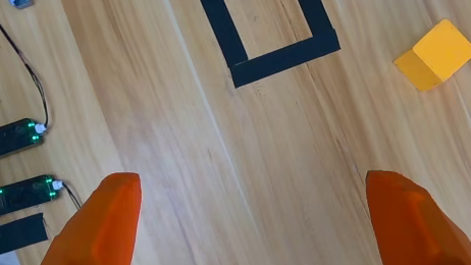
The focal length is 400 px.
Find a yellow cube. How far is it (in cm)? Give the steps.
Pixel: (443, 50)
Opposite edges: (421, 39), (451, 75)
Size in the image = √((451 − 421)² + (75 − 39)²) = 47 px
Actual size ≈ 3.8 cm
Depth = focal length × actual size ÷ size in the image = 400 × 3.8 ÷ 47 = 32.3 cm
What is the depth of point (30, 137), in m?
0.34
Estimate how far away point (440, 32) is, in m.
0.32
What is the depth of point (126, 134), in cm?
35.6
